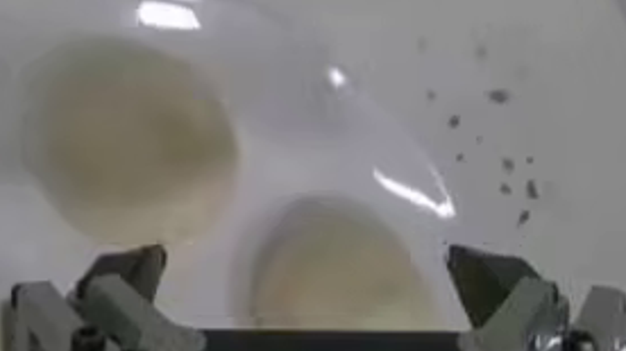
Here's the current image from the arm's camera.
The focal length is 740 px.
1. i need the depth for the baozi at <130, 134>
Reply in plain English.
Estimated at 12.0 inches.
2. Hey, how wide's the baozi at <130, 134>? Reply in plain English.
Roughly 3.5 inches.
